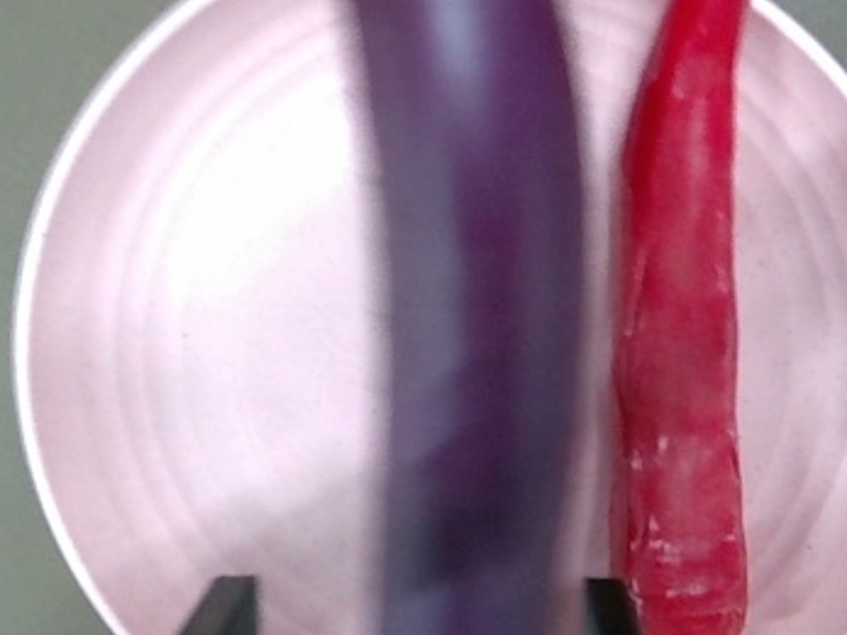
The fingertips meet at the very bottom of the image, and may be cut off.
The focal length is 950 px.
1. For this frame, decide whether the end effector is aligned with the red chili pepper to within 30 mm. (yes/no)
no
2. Right or left: which way to slide the gripper toward the pink plate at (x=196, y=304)?
left
3. vertical offset, wrist-cam image, gripper line to the pink plate
Measure in mm. Number only. Use signs: + is up.
+49
4. What distance is the red chili pepper from the camera at in mm? Number only.
194
